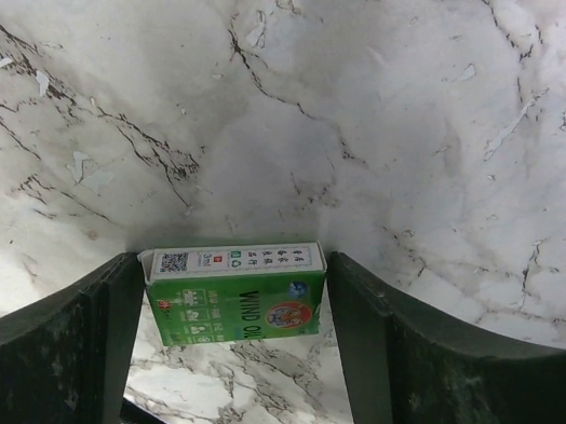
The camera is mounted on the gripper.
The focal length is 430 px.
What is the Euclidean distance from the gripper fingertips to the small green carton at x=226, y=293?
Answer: Approximately 19 mm.
